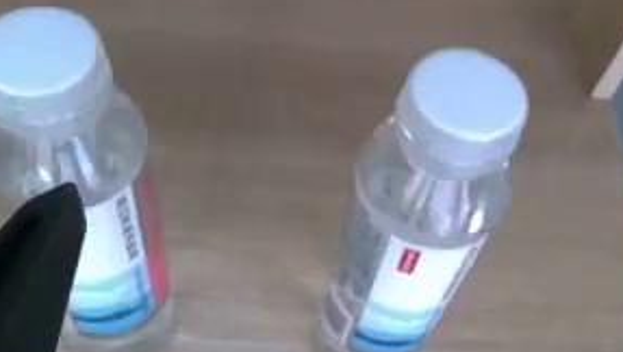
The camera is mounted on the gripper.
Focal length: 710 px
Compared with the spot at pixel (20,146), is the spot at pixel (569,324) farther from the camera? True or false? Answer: true
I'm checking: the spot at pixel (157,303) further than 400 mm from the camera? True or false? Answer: false
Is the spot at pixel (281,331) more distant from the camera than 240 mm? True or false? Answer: true
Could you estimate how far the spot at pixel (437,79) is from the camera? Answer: 227 mm
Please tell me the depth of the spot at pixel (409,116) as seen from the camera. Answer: 226 mm
